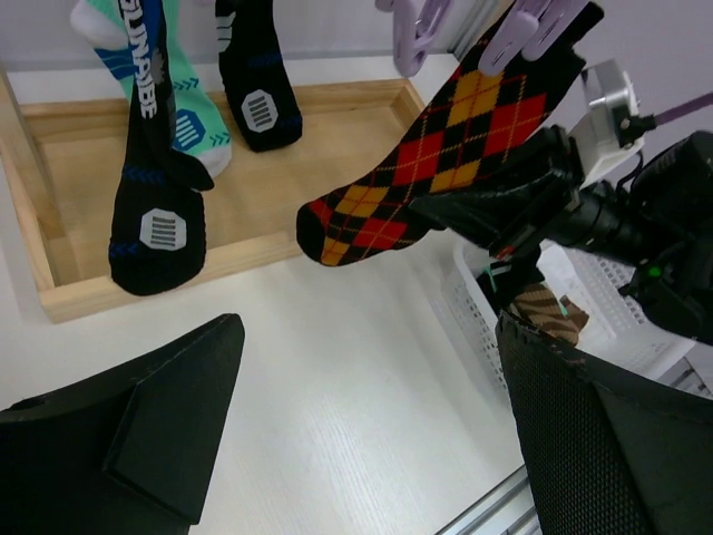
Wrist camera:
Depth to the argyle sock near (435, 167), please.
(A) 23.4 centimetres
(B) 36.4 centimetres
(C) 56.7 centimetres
(B) 36.4 centimetres
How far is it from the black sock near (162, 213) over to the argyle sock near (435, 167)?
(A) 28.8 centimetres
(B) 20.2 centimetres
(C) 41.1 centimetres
(A) 28.8 centimetres
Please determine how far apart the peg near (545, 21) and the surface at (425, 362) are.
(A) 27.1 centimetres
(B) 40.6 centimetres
(B) 40.6 centimetres
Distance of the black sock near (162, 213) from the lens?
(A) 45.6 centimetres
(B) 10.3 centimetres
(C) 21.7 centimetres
(A) 45.6 centimetres
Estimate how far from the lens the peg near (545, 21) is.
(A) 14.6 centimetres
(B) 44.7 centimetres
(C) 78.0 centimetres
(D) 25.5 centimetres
(D) 25.5 centimetres
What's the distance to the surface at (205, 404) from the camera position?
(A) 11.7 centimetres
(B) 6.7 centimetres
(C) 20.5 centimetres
(A) 11.7 centimetres
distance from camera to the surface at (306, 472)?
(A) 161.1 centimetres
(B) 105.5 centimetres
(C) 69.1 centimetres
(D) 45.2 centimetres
(D) 45.2 centimetres
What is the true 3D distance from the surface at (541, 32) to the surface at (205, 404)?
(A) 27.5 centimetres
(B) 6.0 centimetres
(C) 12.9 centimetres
(A) 27.5 centimetres
